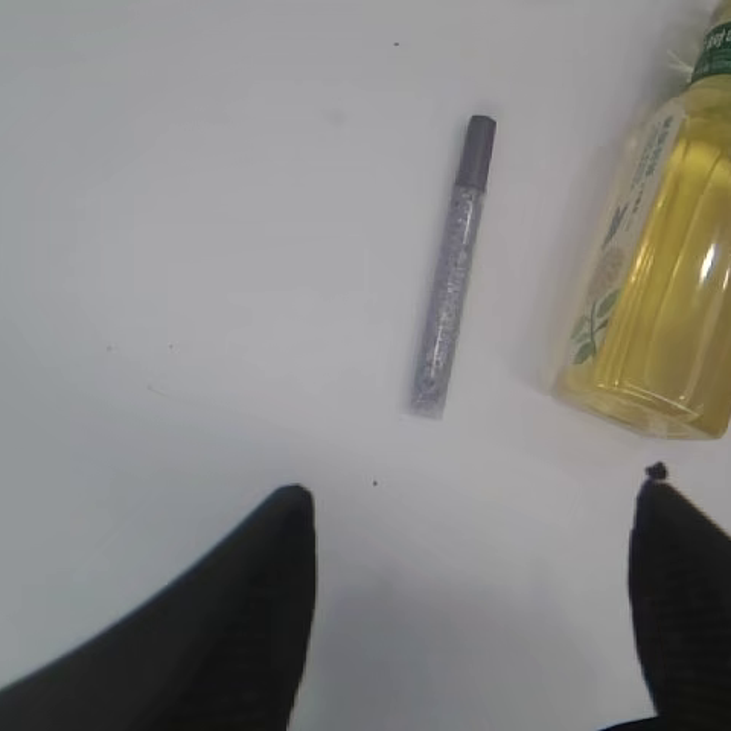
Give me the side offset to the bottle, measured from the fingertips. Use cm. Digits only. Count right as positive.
+8.5

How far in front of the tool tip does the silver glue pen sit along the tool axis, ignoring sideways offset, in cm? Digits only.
18.6

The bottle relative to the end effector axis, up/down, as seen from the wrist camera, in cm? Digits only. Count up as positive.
+1.4

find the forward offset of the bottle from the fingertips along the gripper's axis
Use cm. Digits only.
18.1

